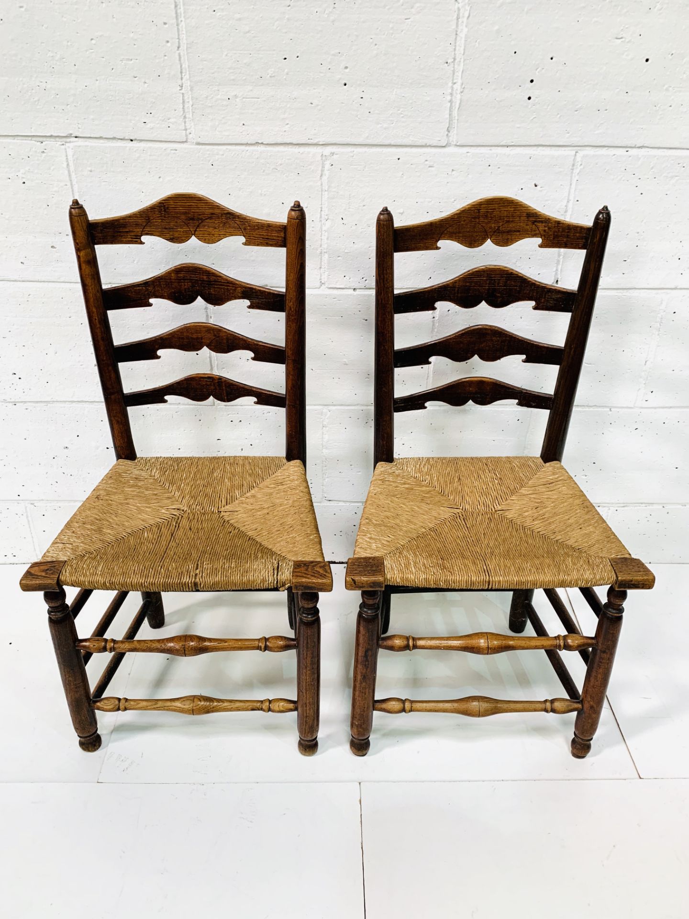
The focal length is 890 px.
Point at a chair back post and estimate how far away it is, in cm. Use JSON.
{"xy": [296, 333], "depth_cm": 151.9}
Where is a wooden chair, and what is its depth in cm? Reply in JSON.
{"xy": [186, 493], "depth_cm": 151.6}
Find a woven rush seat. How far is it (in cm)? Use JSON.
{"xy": [190, 525], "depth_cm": 143.3}
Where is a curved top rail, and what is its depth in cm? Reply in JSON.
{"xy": [186, 223], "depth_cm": 147.8}
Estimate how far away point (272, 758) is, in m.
1.504
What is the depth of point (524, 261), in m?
1.661
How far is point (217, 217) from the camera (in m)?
1.475
